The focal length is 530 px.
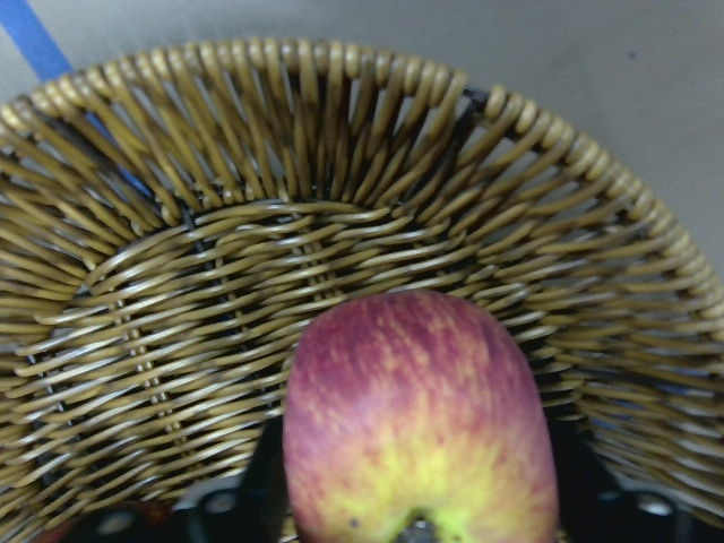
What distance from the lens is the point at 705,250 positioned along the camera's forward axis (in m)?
0.167

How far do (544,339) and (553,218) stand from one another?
0.153 ft

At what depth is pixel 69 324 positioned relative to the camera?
160mm

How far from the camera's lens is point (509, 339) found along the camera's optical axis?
120mm

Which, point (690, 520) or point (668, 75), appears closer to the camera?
point (690, 520)

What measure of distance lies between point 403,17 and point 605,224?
0.077 metres

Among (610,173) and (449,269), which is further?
(449,269)

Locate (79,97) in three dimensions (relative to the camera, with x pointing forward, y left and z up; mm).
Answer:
(109, 60, 36)

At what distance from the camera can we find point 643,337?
14.8cm

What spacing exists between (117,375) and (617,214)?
0.150 m

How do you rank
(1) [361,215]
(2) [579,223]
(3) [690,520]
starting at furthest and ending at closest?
1. (1) [361,215]
2. (2) [579,223]
3. (3) [690,520]

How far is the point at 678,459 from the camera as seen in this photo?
0.515 ft

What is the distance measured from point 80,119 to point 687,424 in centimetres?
17.7

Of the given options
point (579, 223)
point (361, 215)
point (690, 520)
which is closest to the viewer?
point (690, 520)

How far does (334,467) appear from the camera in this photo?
0.102m

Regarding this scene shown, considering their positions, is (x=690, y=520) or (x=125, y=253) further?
(x=125, y=253)

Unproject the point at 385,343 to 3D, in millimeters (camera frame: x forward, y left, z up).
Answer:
(109, -3, -15)

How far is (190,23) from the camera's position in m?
0.143

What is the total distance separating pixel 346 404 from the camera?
0.339ft

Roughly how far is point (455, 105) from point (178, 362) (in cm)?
11.3

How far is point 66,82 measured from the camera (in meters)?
0.107

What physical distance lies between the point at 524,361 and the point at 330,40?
9.9cm

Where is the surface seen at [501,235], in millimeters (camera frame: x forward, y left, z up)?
(152, -37, 10)
